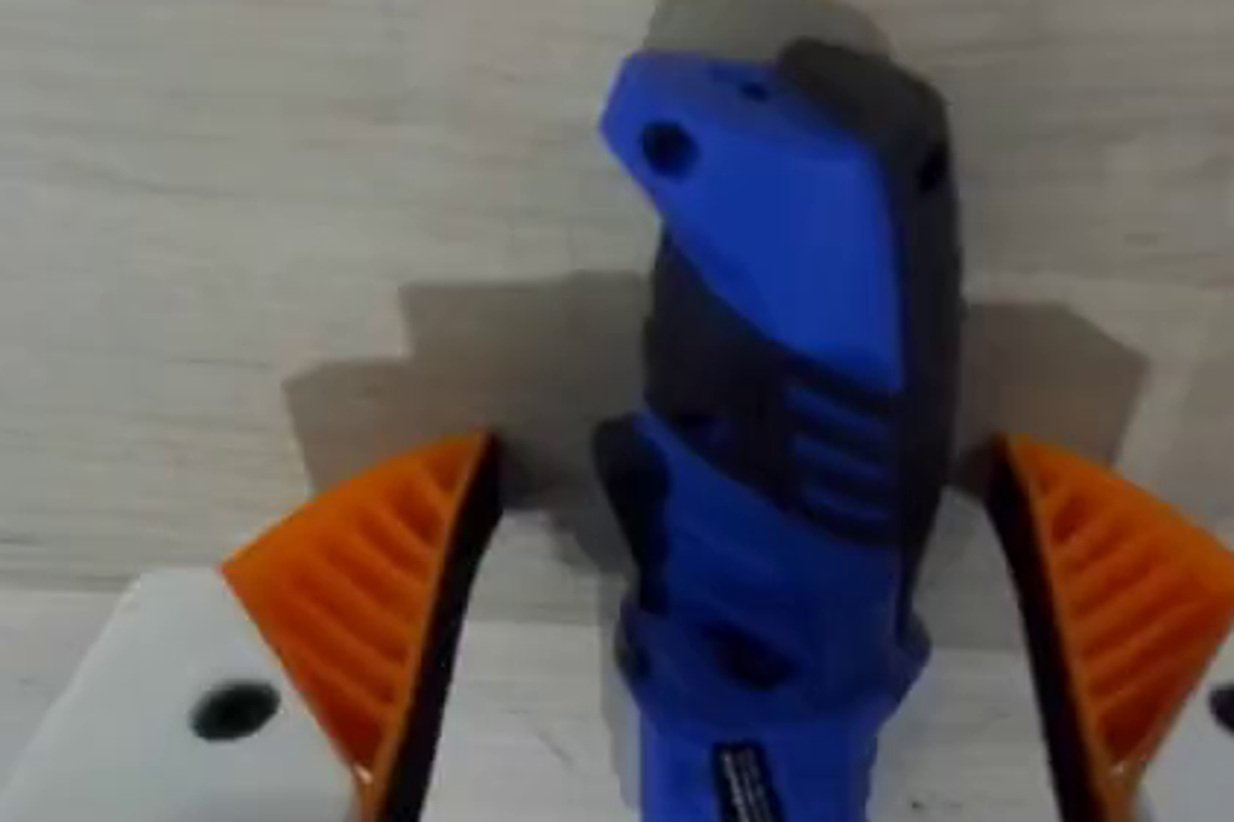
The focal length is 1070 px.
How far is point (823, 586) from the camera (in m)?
0.171
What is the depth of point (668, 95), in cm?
16.8
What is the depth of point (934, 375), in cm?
18.3
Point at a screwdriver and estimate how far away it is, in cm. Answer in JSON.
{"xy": [776, 507], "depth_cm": 16.4}
